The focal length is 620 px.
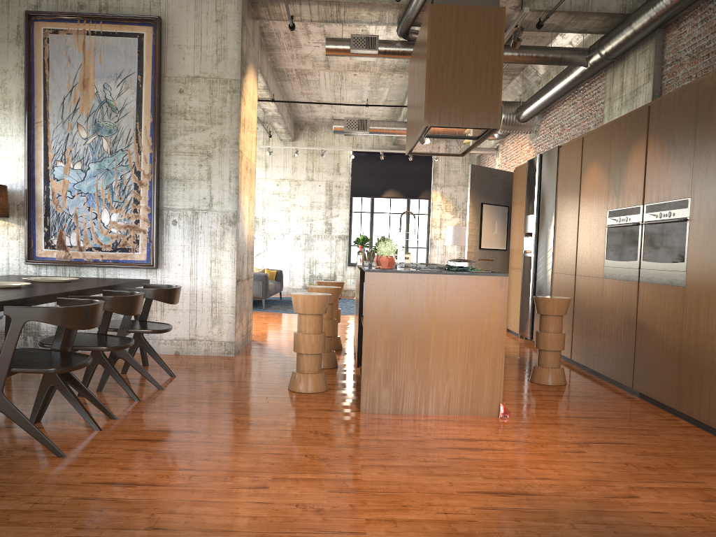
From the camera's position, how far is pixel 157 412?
5.20m

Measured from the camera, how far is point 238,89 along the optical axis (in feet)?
25.6

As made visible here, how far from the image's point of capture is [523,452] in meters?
4.47

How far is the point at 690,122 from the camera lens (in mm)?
5538

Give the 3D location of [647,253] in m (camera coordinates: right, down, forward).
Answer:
(2.92, -0.35, 6.25)

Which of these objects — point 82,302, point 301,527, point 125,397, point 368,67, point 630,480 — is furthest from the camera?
point 368,67

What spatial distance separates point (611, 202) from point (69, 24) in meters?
6.88

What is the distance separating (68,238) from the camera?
307 inches

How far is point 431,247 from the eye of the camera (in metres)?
19.1

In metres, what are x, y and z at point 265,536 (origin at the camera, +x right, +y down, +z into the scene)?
(-0.45, 1.22, 3.04)

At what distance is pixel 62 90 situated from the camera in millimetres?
7698

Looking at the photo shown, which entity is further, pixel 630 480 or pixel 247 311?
pixel 247 311

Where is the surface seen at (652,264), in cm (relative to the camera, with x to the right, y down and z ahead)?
(292, -24, 613)

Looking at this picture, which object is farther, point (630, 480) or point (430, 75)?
point (430, 75)

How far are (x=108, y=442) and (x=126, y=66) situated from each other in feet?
17.0

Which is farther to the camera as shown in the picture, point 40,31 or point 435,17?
point 40,31

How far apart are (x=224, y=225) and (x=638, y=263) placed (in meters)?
4.88

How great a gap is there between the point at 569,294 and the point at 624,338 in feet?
5.71

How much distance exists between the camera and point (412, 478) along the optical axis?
12.7ft

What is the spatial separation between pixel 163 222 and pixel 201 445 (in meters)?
4.22

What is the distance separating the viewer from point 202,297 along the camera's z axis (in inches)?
313

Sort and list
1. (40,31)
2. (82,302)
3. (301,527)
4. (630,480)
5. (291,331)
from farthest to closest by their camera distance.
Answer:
(291,331)
(40,31)
(82,302)
(630,480)
(301,527)

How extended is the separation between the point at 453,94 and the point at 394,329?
6.84 ft
